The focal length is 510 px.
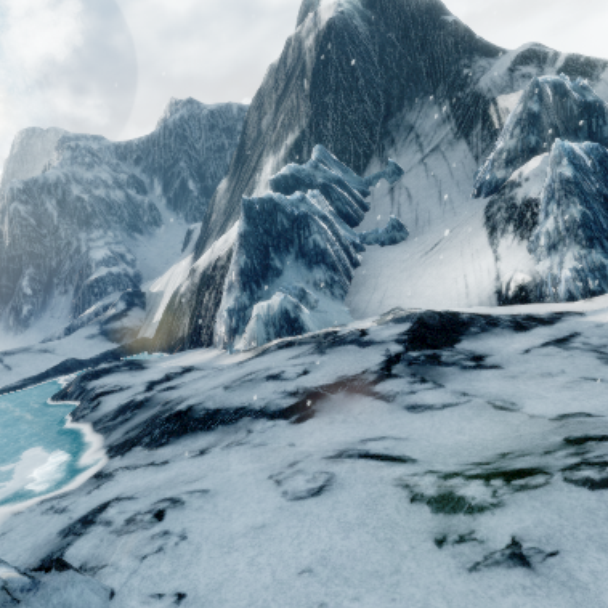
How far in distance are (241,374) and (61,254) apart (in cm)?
5501

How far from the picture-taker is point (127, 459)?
35.0 feet

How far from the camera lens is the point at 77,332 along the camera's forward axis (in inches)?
1693

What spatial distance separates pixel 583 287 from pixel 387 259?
33.9 feet

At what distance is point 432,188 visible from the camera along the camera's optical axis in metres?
34.4

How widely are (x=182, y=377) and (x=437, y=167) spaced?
949 inches

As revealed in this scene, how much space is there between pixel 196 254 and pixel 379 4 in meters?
26.7

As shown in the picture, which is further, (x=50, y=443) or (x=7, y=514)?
(x=50, y=443)

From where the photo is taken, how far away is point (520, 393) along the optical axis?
9.54 meters

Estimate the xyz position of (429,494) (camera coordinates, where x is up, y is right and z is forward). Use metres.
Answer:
(-2.21, 1.41, 5.95)

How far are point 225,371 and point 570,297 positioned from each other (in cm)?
1213

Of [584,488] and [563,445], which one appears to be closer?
[584,488]

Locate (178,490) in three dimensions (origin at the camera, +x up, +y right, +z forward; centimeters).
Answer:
(-294, -198, 763)

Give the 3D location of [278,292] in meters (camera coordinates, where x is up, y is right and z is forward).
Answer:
(0.46, -1.35, 24.96)

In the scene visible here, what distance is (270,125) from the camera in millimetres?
45575

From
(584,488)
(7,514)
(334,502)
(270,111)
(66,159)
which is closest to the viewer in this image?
(584,488)

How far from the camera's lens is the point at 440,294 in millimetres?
23237

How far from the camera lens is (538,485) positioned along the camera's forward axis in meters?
5.58

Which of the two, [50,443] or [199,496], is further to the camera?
[50,443]

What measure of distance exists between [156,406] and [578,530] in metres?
11.7

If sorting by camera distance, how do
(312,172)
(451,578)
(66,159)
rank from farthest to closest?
(66,159), (312,172), (451,578)

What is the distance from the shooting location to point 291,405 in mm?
10858

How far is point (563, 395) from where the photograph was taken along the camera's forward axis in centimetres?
906
